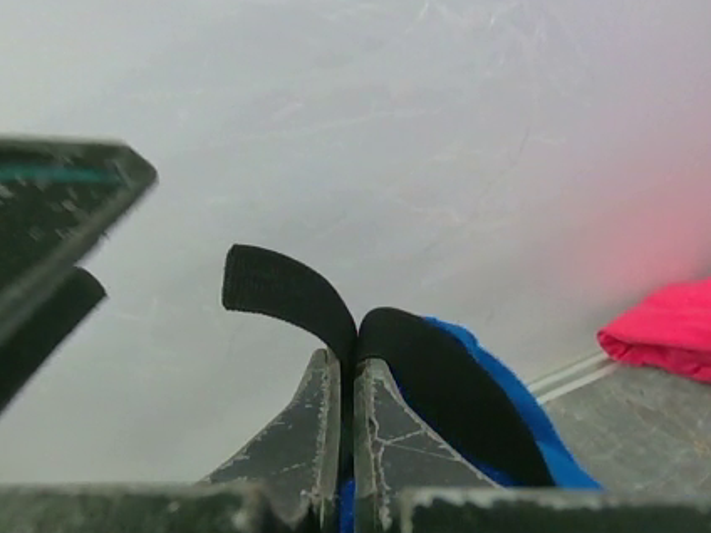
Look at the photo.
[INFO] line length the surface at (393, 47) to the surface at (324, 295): 0.387 meters.
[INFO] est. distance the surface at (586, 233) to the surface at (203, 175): 0.339 meters.
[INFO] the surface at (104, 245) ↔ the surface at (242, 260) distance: 0.429 meters.
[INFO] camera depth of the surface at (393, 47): 0.483 meters.
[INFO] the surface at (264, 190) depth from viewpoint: 0.520 meters.
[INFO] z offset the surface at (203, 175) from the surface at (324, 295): 0.371 meters.
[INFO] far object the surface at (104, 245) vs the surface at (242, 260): The surface at (104, 245).
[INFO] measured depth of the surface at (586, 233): 0.592 meters.
